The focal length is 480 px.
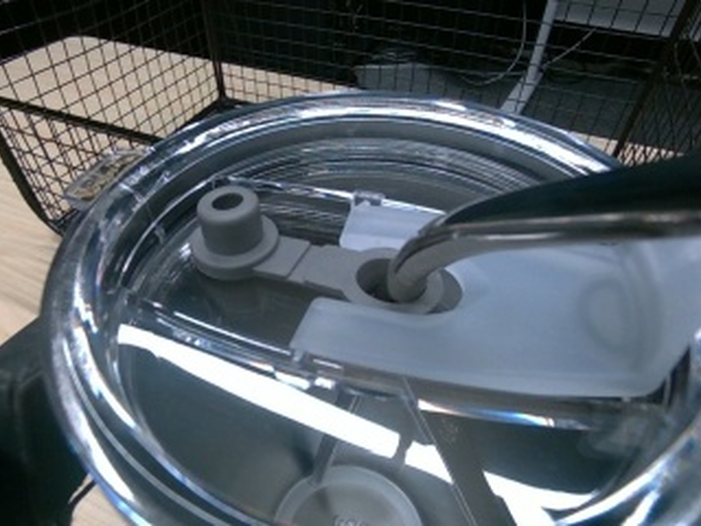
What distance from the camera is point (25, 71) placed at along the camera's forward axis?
1.565ft

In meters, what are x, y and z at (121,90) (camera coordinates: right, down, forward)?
(-0.225, -0.169, 0.452)

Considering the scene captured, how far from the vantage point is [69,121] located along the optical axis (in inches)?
8.69

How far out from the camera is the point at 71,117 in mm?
219

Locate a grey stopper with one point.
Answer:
(231, 224)

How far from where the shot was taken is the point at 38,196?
11.24 inches

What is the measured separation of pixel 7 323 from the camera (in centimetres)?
25.2

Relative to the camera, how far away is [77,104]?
43.6cm

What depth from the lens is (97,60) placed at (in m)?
0.50

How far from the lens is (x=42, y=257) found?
0.944 feet
